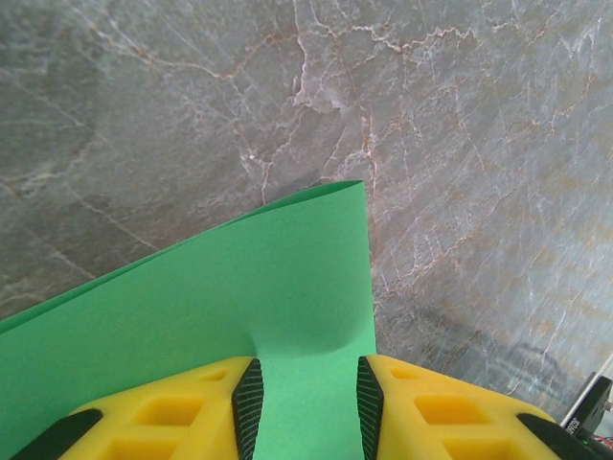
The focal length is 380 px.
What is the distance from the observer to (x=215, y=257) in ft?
0.25

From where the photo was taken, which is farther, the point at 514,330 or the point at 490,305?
the point at 514,330

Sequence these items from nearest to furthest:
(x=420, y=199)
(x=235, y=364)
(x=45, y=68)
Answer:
1. (x=45, y=68)
2. (x=235, y=364)
3. (x=420, y=199)

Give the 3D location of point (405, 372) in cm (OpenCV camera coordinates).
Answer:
(2.2, 3.0, 7.9)

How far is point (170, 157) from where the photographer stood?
6.6 centimetres

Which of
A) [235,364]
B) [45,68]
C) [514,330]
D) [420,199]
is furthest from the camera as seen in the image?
[514,330]

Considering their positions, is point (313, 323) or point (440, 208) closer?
point (313, 323)

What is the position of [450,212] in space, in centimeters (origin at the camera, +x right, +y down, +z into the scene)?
(5.1, -0.6, 12.8)

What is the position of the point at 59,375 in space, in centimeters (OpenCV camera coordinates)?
(-4.1, 2.5, 6.4)

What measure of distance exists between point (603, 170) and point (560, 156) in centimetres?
7.0

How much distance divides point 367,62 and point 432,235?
6.2 centimetres

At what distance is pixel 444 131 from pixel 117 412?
4.25 inches

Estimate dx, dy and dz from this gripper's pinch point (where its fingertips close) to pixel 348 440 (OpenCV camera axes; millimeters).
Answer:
(15, 37, 35)

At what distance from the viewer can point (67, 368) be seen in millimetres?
64

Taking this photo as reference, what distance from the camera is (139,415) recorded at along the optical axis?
64 millimetres

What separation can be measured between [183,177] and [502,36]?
0.361 ft

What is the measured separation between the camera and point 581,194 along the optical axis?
20.4cm

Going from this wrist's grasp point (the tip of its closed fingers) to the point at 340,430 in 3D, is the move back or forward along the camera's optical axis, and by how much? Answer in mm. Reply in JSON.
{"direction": "forward", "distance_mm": 30}

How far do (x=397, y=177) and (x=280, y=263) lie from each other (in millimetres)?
44

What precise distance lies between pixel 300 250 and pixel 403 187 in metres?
0.04

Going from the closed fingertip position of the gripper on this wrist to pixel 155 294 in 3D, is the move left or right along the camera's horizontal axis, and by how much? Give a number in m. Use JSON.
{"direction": "left", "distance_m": 0.029}

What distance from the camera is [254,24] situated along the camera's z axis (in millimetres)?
69

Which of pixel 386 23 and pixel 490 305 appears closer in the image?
pixel 386 23

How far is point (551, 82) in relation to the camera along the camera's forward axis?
0.14 meters

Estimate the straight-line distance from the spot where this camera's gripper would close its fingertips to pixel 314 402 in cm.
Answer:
2.4

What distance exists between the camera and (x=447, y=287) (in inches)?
5.55

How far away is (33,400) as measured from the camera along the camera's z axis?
62mm
